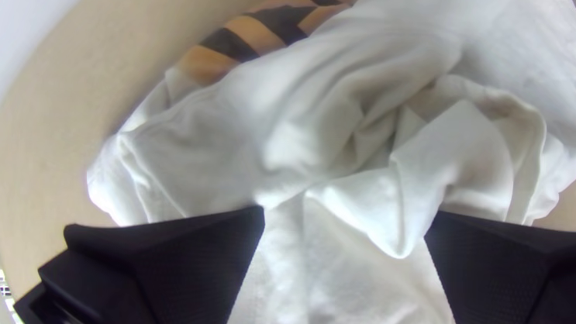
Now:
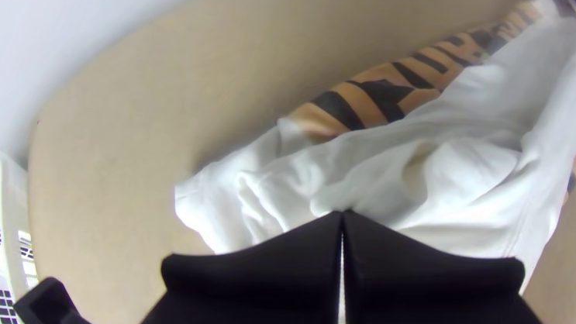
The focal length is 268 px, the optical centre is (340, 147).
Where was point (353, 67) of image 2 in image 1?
[254, 2]
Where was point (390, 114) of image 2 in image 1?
[289, 37]
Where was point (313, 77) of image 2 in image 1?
[212, 21]
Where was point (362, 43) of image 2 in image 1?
out of view
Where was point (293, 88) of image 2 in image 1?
[191, 37]
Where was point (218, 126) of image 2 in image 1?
[122, 97]
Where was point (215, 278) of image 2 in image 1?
on the gripper
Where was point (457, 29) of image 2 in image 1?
out of view
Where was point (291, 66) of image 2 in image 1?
[189, 16]
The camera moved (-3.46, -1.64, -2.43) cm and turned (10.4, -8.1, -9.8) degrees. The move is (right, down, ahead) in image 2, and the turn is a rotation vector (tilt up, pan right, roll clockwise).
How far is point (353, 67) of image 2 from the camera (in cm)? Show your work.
Match in image 1: (254, 2)
Lens distortion: too large to triangulate
Estimated depth ≈ 23.4 cm
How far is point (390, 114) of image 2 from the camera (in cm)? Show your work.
Match in image 1: (289, 37)
Lens distortion: too large to triangulate
Estimated depth ≈ 18.1 cm
